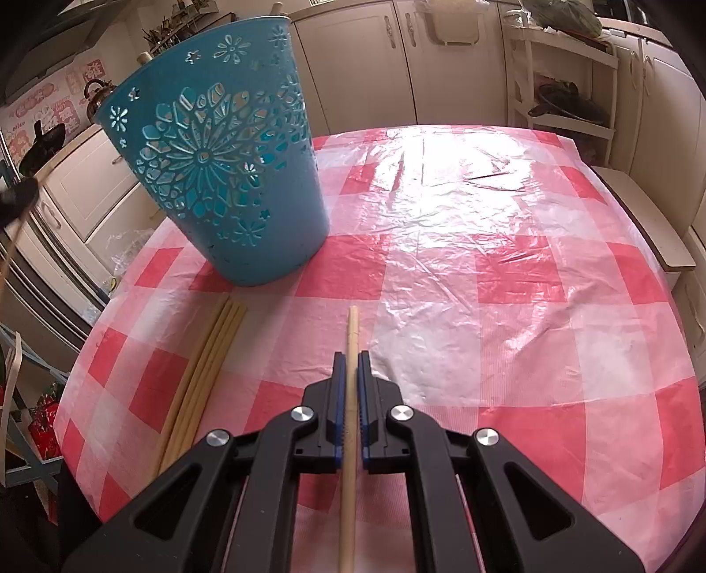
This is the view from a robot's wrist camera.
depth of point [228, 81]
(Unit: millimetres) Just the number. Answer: 83
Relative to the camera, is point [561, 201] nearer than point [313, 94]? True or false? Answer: true
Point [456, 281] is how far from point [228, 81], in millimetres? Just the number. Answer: 159
